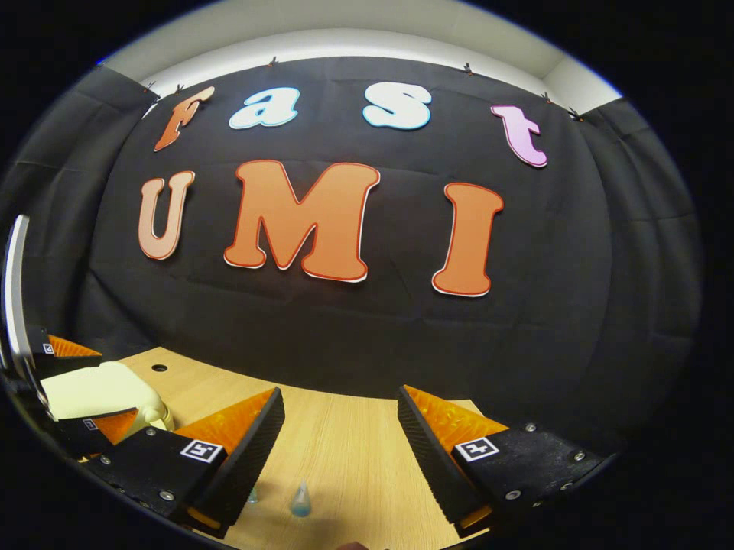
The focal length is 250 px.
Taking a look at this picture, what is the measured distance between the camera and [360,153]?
0.51 m

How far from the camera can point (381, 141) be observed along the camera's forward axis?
510 millimetres

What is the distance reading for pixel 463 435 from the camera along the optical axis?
81 mm

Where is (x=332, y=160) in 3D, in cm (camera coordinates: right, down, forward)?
(-7.3, -30.1, 51.4)

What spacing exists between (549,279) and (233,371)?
943mm

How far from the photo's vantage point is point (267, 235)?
1.730 feet

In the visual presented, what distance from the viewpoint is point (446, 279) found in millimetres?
542

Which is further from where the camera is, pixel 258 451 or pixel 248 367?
pixel 248 367

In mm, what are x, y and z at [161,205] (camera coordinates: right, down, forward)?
(-613, -254, 531)

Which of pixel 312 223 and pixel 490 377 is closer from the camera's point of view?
pixel 312 223

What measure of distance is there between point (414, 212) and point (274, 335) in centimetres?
47.2

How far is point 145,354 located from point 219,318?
375 millimetres

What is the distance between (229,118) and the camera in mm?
515

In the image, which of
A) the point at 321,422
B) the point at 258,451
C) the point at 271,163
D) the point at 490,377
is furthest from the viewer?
the point at 490,377

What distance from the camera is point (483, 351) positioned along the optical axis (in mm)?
566

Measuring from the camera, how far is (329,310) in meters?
0.56

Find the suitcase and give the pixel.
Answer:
(101, 389)

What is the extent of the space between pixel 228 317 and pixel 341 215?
16.21 inches
